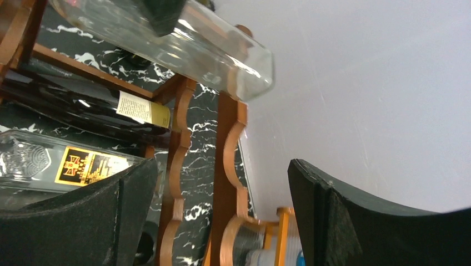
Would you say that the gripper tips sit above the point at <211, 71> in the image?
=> no
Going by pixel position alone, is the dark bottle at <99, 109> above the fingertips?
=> yes
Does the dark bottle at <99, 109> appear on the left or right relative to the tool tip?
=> left
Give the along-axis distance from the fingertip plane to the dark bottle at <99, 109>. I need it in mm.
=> 166
